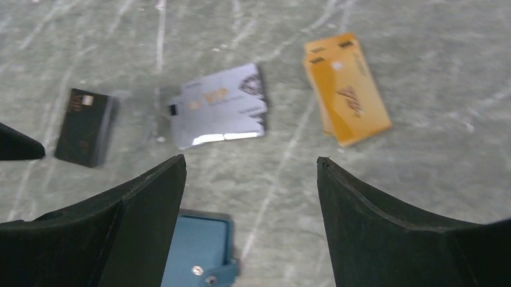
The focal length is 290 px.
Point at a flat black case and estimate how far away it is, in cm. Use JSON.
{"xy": [85, 127], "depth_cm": 33.9}
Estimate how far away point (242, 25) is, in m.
0.333
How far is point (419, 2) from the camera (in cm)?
30.6
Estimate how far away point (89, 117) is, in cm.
33.9
